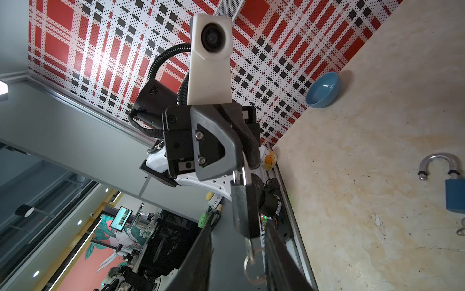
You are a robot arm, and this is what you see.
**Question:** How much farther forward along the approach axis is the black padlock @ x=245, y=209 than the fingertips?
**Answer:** 0.5 cm

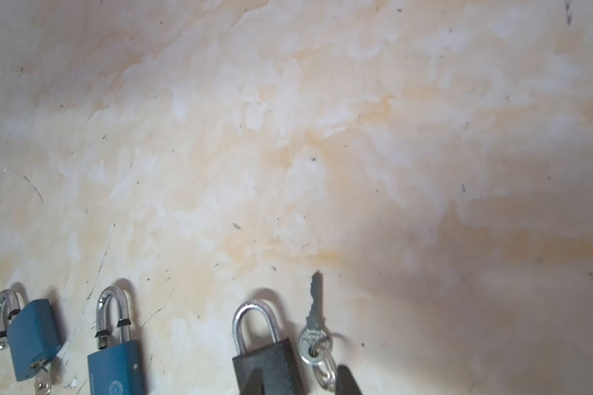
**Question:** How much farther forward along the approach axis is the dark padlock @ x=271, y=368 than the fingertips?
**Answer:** 3.7 cm

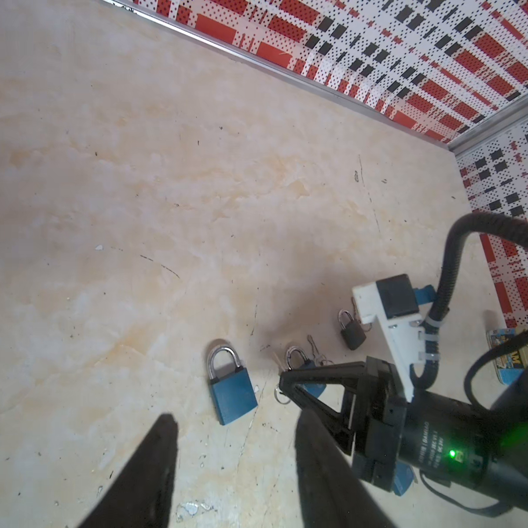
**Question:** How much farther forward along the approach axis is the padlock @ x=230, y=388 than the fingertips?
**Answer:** 15.9 cm

